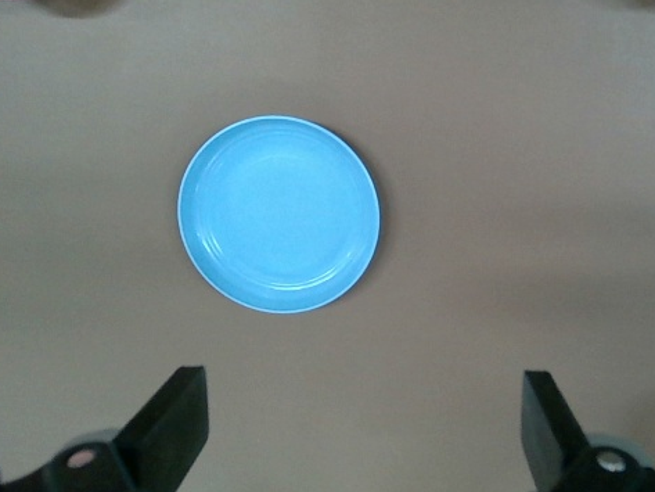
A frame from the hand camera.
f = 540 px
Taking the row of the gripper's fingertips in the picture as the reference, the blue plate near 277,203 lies above it.
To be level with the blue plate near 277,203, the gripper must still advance 38.1 centimetres.
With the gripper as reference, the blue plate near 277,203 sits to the left.
